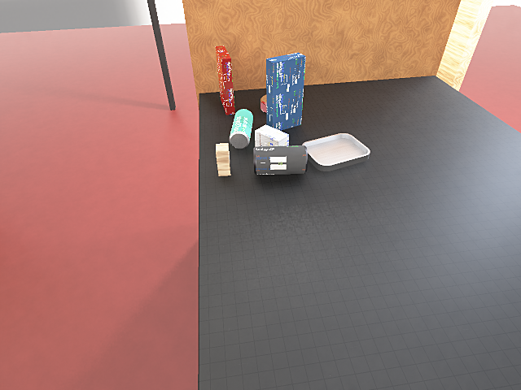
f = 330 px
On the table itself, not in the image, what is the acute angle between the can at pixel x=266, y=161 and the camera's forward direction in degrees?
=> 90°
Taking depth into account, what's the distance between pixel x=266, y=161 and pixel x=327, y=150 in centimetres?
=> 19.8 cm
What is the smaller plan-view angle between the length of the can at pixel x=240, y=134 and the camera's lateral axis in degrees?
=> 87°
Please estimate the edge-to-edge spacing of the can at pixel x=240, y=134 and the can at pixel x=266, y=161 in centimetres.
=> 6.9 cm
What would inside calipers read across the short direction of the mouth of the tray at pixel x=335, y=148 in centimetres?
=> 10.9 cm
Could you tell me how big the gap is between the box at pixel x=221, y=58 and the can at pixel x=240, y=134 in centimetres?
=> 7.0 cm
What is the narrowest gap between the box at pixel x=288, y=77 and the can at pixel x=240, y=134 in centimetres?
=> 3.9 cm
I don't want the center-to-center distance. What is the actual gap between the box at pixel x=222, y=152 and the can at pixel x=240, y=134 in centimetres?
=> 8.0 cm
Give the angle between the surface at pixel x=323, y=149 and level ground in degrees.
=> 0°
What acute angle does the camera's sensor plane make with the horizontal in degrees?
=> 50°
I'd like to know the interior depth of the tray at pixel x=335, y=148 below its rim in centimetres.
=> 1.3 cm
